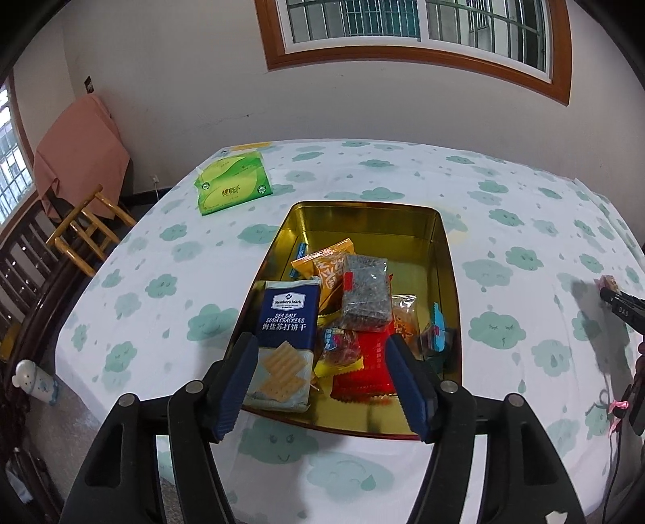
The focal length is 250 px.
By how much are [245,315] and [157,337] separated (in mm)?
151

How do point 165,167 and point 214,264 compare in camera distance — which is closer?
point 214,264

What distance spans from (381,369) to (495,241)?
0.252m

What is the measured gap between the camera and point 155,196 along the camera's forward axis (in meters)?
1.832

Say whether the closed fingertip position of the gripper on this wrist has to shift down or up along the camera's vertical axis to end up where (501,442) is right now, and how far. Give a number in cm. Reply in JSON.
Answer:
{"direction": "down", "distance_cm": 1.7}

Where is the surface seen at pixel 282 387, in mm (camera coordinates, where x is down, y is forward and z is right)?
(83, 165, -28)

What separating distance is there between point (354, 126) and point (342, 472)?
128.4 cm

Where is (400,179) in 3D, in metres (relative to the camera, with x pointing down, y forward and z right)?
(-0.167, 0.401, 0.141)

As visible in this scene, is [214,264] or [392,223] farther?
[214,264]

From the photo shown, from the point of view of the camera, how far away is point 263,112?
3.672ft

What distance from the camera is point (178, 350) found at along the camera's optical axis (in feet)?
0.768

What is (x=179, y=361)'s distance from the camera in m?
0.225

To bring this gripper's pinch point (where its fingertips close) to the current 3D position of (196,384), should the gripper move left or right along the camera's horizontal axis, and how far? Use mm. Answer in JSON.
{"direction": "left", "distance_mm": 42}

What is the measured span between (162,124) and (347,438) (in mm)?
2017

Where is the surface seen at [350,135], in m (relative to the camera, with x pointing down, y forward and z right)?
(-0.697, 1.106, 0.151)

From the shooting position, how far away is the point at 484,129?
0.842m

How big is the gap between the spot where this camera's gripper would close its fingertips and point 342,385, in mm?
75

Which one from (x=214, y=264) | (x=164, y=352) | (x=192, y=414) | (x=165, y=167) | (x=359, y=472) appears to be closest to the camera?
(x=192, y=414)

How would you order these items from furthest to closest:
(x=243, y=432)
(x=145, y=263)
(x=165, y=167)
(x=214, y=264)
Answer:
1. (x=165, y=167)
2. (x=145, y=263)
3. (x=214, y=264)
4. (x=243, y=432)

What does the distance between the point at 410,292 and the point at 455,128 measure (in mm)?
1108

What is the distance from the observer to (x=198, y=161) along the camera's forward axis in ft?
4.842

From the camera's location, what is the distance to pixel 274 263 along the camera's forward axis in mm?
250

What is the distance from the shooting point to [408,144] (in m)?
0.508

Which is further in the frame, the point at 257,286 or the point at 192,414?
the point at 257,286

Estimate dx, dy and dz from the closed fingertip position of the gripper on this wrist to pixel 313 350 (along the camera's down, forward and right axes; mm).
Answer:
(23, 53, -5)

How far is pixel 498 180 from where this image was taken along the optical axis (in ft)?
1.260

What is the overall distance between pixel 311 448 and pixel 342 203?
0.835 ft
